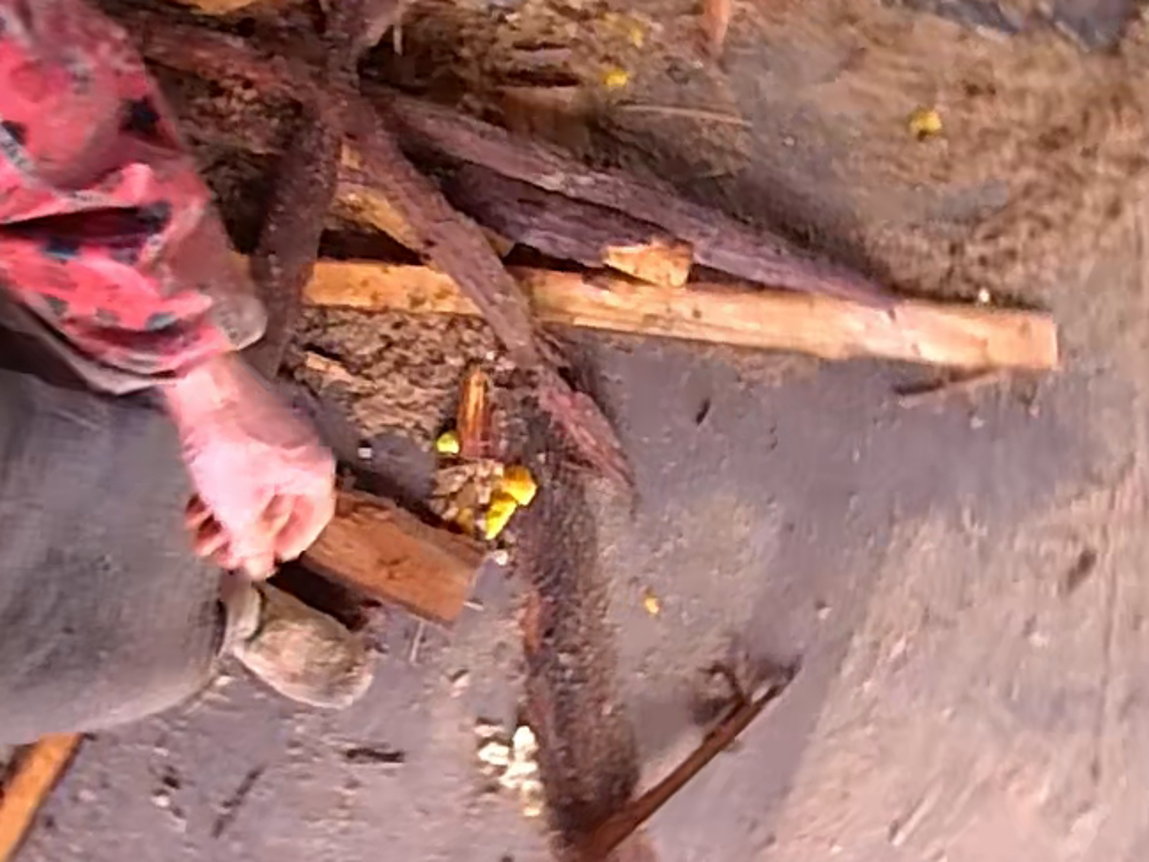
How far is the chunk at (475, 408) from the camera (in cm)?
134.5
